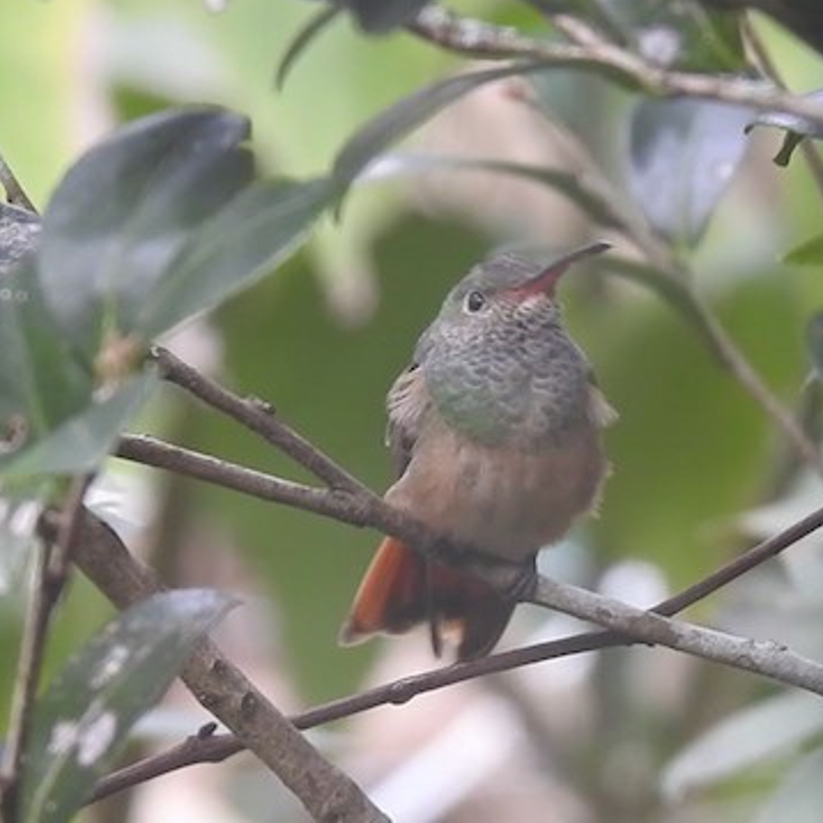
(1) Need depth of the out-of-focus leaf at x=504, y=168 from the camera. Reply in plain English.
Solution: Roughly 70.0 centimetres from the viewpoint.
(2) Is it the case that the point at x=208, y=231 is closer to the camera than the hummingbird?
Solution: yes
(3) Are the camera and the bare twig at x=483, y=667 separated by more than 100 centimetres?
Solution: no
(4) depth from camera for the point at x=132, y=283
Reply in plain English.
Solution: It's roughly 44.4 centimetres from the lens.
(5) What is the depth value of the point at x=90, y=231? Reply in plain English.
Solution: Its depth is about 44.9 centimetres.
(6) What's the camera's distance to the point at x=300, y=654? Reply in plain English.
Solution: That's 84.0 centimetres.
